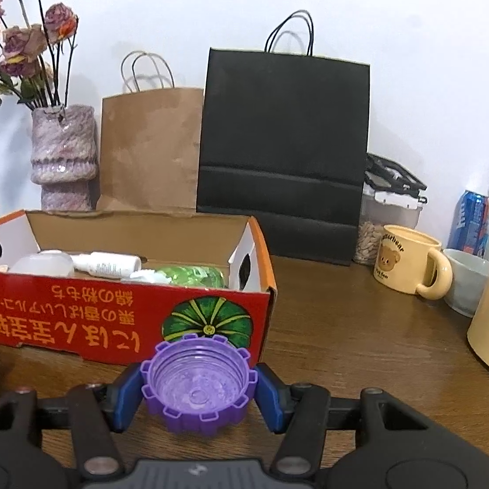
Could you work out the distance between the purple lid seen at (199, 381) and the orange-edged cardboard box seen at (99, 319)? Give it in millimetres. 104 mm.
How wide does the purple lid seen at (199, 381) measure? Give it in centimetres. 4.6 cm.
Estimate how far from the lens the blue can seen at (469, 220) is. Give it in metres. 0.449 m.
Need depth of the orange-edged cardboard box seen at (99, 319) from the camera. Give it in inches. 8.6 in.
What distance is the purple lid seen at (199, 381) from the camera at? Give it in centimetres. 14.4 cm.
